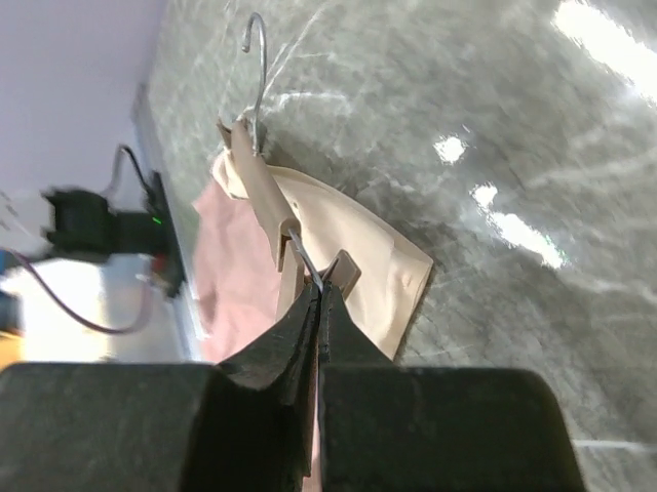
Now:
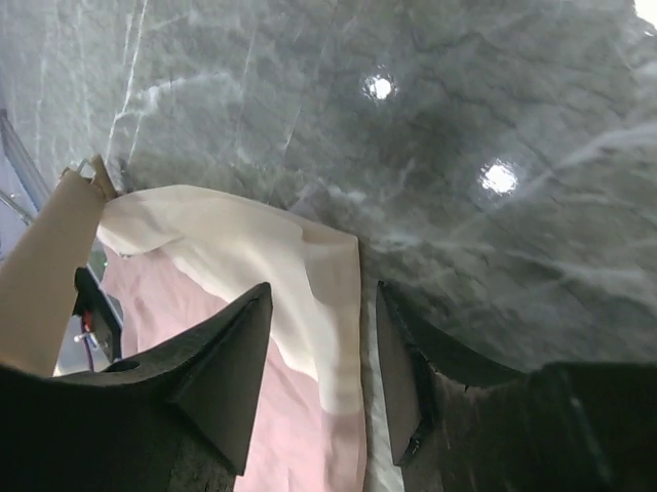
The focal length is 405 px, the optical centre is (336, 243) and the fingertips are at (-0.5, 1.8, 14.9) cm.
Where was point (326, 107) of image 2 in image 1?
[404, 130]
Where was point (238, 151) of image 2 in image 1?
[335, 148]
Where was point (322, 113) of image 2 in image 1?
[401, 133]
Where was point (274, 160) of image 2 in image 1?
[359, 158]
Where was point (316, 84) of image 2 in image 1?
[402, 115]
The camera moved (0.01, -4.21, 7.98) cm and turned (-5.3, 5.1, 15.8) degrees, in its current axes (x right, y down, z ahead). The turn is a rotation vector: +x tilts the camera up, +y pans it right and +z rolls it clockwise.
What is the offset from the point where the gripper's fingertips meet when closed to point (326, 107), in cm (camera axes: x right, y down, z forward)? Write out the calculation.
Same point in image 1: (404, 130)
Lens distortion: small
Corrected for the turn = (404, 130) rotated by (5.3, -5.1, -15.8) degrees = (330, 80)
Disparity in y = 80 − 107 = -27 px
Pixels from centre = 80 − 243 = -163 px
Depth = (focal length × move down − pixels from centre × move ahead) / disparity = (405 × (-4.21) − (-163) × 7.98) / (-27) = (-1705.05 − (-1300.74)) / (-27) = -404.31 / (-27) = 15.0 cm
Right of the camera = (x − centre x) × depth / focal length = (326 − 336) × 15.0 / 405 = -0.4 cm
Down from the camera = (y − centre y) × depth / focal length = (107 − 243) × 15.0 / 405 = -5.0 cm
Offset = (right, down, depth) − fingertips = (-0.4, -5.0, 15.0) − (-0.5, 1.8, 14.9) = (0.1, -6.8, 0.1) cm
Would the fingertips close on that exact spot? no
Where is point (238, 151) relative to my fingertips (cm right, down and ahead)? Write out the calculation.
Same point in image 1: (335, 148)
Lens distortion: small
Corrected for the turn = (335, 148) rotated by (5.3, -5.1, -15.8) degrees = (267, 116)
Disparity in y = 116 − 151 = -35 px
Pixels from centre = 116 − 243 = -127 px
Depth = (focal length × move down − pixels from centre × move ahead) / disparity = (405 × (-4.21) − (-127) × 7.98) / (-35) = (-1705.05 − (-1013.46)) / (-35) = -691.59 / (-35) = 19.8 cm
Right of the camera = (x − centre x) × depth / focal length = (238 − 336) × 19.8 / 405 = -4.8 cm
Down from the camera = (y − centre y) × depth / focal length = (151 − 243) × 19.8 / 405 = -4.5 cm
Offset = (right, down, depth) − fingertips = (-4.8, -4.5, 19.8) − (-0.5, 1.8, 14.9) = (-4.3, -6.3, 4.9) cm
Would the fingertips close on that exact spot? no
